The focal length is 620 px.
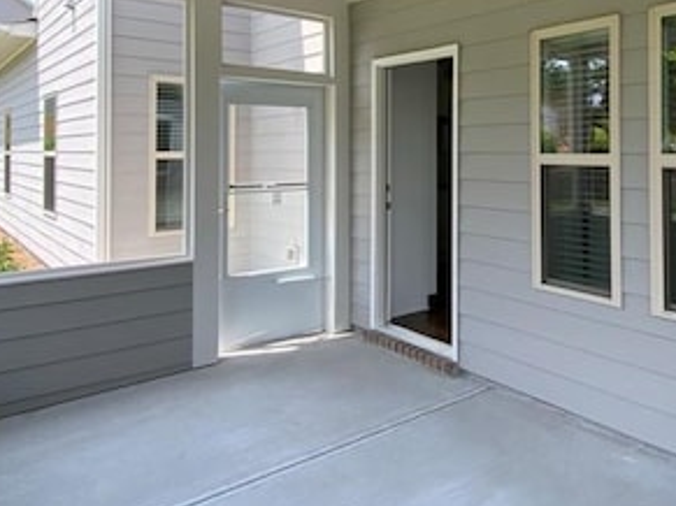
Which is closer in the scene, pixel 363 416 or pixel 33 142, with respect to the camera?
pixel 363 416

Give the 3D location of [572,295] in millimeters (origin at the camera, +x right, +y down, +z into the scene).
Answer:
(1264, 232, 3207)

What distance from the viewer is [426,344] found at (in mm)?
4400

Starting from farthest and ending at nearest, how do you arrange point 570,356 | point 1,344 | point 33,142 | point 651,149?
point 33,142
point 1,344
point 570,356
point 651,149

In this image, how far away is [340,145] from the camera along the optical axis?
15.8 ft

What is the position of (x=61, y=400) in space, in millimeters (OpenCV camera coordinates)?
(-1469, 766, 4084)

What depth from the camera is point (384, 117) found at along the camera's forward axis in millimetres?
4617

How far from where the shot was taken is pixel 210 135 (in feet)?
14.1

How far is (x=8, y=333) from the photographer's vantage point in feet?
12.8

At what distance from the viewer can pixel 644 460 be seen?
2.80 m

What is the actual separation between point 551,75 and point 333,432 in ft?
7.20

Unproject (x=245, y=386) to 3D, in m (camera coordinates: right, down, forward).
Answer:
(-0.50, 0.76, 4.11)

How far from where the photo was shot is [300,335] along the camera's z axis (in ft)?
16.6

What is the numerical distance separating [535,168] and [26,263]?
11.5 ft

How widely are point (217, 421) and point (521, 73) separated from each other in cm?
250

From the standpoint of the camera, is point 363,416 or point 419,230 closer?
point 363,416

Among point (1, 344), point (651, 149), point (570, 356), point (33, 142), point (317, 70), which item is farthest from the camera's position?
point (33, 142)

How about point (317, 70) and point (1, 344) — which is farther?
point (317, 70)

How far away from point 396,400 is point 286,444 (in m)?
0.71

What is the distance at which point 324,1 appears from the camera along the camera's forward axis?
4.61 metres

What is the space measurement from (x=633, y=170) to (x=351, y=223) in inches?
101

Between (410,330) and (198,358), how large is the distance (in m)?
1.43

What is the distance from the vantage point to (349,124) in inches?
190
